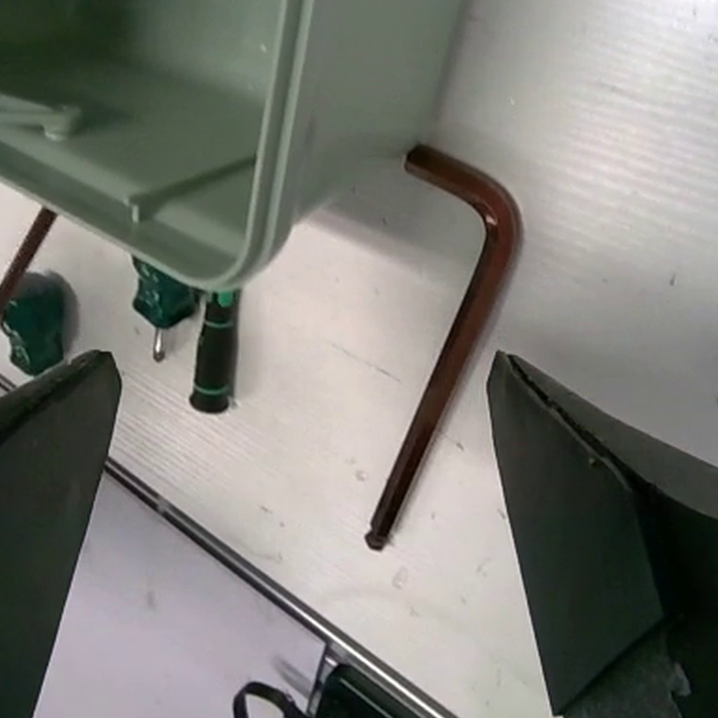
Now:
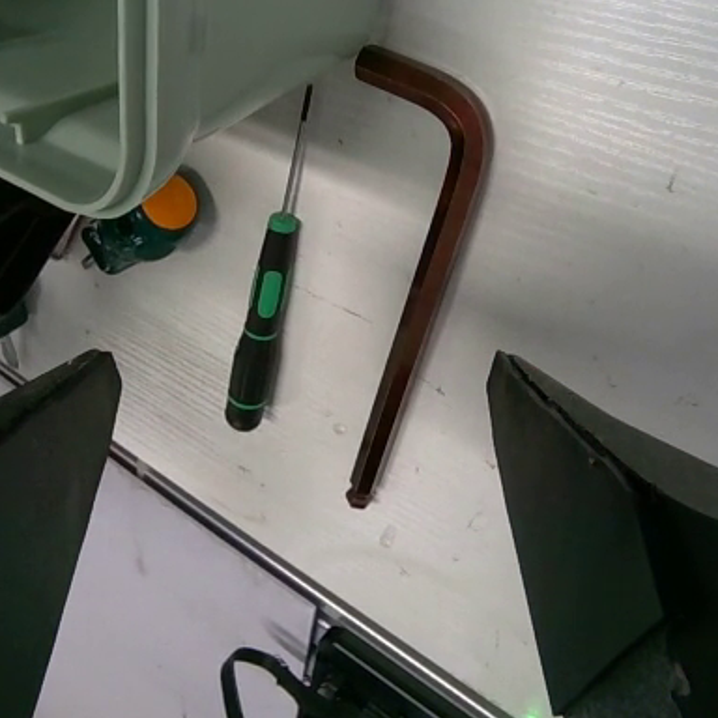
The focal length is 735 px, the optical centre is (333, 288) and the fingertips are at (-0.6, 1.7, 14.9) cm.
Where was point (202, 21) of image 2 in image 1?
[315, 120]
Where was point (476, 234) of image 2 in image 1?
[503, 311]
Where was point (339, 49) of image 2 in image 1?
[397, 150]
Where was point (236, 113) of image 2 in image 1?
[322, 201]
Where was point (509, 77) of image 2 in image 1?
[538, 181]
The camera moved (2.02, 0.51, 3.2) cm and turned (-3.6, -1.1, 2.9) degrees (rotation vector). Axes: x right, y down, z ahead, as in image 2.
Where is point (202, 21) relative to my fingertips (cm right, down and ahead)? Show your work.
In image 1: (315, 120)
Lens distortion: small
Without the rotation = (315, 120) rotated by (3.6, 1.1, -2.9) degrees = (319, 72)
Disparity in x = 319 - 202 = 117 px
Pixels from centre = 319 - 333 = -14 px
Depth = (focal length * move right - pixels from centre * move ahead) / disparity = (735 * 2.02 - (-14) * 3.2) / 117 = (1484.7 - (-44.8)) / 117 = 1529.5 / 117 = 13.1 cm
Right of the camera = (x - centre x) * depth / focal length = (202 - 333) * 13.1 / 735 = -2.3 cm
Down from the camera = (y - centre y) * depth / focal length = (21 - 288) * 13.1 / 735 = -4.8 cm
From the fingertips = (right, down, depth) - fingertips = (-2.3, -4.8, 13.1) - (-0.6, 1.7, 14.9) = (-1.7, -6.5, -1.8) cm
Between the fingers? no
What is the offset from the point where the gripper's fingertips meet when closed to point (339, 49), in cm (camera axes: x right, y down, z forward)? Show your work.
In image 1: (397, 150)
Lens distortion: small
Without the rotation = (397, 150) rotated by (3.6, 1.1, -2.9) degrees = (404, 98)
Disparity in x = 404 - 339 = 65 px
Pixels from centre = 404 - 333 = 71 px
Depth = (focal length * move right - pixels from centre * move ahead) / disparity = (735 * 2.02 - 71 * 3.2) / 65 = (1484.7 - 227.2) / 65 = 1257.5 / 65 = 19.3 cm
Right of the camera = (x - centre x) * depth / focal length = (339 - 333) * 19.3 / 735 = 0.2 cm
Down from the camera = (y - centre y) * depth / focal length = (49 - 288) * 19.3 / 735 = -6.3 cm
From the fingertips = (right, down, depth) - fingertips = (0.2, -6.3, 19.3) - (-0.6, 1.7, 14.9) = (0.8, -8.0, 4.4) cm
Between the fingers? no
